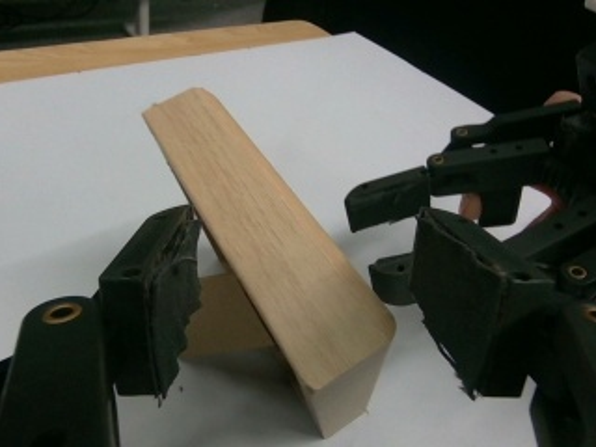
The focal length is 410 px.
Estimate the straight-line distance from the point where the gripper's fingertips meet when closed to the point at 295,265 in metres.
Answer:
0.005

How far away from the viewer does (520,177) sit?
195 millimetres

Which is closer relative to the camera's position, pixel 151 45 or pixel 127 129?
pixel 127 129

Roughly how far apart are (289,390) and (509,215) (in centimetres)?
14.6

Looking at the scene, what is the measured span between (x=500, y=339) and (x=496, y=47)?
1.043 metres

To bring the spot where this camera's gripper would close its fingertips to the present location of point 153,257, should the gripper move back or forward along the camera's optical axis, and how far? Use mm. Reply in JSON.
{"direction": "back", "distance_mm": 40}

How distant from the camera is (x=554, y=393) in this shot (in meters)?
0.069

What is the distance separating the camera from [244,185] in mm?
131

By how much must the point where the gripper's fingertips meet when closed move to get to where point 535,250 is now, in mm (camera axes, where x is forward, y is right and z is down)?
(36, 83, 2)

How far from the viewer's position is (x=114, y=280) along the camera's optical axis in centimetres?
6.6

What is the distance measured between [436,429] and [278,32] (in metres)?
0.532

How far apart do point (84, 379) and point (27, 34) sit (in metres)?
1.997

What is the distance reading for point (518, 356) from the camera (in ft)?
0.247

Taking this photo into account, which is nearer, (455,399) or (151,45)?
(455,399)

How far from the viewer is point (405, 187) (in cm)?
19.4

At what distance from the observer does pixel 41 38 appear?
1.559 m

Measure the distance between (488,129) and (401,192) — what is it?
2.20 inches

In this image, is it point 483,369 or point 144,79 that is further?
point 144,79

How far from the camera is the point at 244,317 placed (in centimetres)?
16.6

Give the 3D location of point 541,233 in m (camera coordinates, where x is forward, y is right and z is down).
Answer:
(0.156, 0.090, 0.004)

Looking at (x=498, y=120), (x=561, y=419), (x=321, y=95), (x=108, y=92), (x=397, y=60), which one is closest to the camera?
(x=561, y=419)

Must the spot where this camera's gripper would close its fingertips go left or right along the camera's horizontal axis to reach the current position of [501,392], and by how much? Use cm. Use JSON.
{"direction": "right", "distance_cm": 3.7}

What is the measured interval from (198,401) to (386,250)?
0.169 metres

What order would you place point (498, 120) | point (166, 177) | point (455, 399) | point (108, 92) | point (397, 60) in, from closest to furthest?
point (498, 120) < point (455, 399) < point (166, 177) < point (108, 92) < point (397, 60)

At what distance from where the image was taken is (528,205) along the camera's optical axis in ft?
1.266

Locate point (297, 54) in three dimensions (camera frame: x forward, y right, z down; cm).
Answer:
(50.3, -0.2, -21.0)

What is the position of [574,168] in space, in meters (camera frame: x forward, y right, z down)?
(0.178, 0.116, -0.023)
